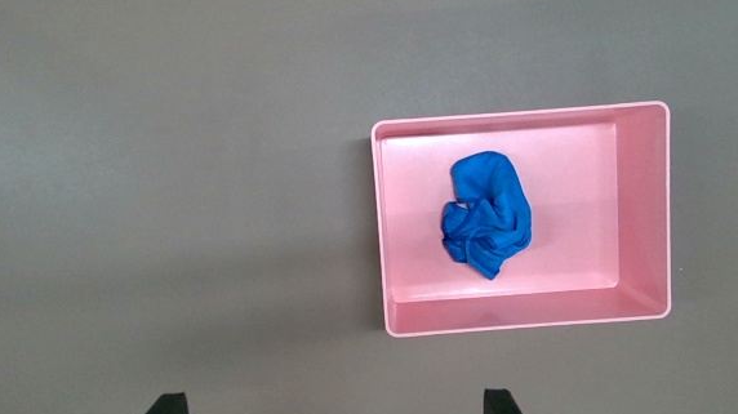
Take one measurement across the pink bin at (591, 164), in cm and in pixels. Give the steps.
True size ≈ 33.2 cm
Opposite edges: (379, 229), (669, 209)
Size in the image = √((669 - 379)² + (229 - 209)²) = 291 px
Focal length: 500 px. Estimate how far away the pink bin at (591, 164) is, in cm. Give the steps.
Depth = focal length · true size / size in the image = 500 · 33.2 / 291 = 57.0 cm
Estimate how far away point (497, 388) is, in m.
0.669
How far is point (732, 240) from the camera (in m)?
0.641
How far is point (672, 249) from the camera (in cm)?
64.4
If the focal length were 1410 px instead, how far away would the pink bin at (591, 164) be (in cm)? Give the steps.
Depth = focal length · true size / size in the image = 1410 · 33.2 / 291 = 160.9 cm
